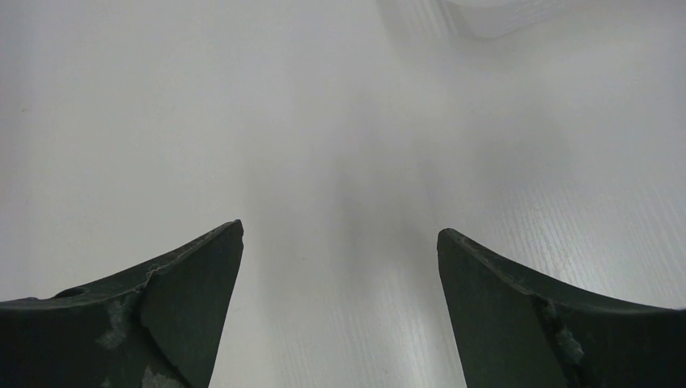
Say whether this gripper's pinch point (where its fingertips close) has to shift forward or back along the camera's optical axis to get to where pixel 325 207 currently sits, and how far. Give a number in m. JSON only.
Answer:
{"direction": "forward", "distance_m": 0.130}

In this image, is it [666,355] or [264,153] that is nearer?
[666,355]

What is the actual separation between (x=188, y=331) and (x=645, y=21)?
1.031 ft

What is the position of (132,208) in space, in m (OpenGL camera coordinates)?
(-0.209, -0.013, -0.342)

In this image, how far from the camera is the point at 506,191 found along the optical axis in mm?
240

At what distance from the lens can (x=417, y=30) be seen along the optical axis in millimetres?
276

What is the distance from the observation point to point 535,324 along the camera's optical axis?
2.92 inches

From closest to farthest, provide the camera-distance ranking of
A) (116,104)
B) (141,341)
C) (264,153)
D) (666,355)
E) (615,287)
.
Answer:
(666,355), (141,341), (615,287), (264,153), (116,104)

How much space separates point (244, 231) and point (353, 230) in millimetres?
97

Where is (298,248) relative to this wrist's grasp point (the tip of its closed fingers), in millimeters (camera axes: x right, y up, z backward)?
(-35, -26, -133)

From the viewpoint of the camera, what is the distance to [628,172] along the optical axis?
0.721 feet

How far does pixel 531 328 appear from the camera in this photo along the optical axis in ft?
0.25

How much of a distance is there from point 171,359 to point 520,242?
217mm

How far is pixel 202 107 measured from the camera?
1.089 feet

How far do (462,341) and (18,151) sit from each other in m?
0.52

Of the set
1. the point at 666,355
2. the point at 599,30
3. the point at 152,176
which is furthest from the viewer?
the point at 152,176

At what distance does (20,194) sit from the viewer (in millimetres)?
396

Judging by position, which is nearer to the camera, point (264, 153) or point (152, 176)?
point (264, 153)

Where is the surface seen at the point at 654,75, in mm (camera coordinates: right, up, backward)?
(199, 77, -222)

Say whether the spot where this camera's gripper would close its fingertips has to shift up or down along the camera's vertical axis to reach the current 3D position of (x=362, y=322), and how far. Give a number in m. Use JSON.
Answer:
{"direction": "down", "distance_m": 0.078}

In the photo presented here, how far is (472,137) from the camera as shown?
252 millimetres

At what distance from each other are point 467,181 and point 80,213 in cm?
38.3

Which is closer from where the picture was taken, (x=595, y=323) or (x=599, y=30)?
(x=595, y=323)

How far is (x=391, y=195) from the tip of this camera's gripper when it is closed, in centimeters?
12.3

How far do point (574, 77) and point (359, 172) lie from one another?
6.42 inches

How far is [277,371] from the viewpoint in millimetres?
273

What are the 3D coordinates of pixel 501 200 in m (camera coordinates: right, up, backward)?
(0.108, -0.004, -0.240)
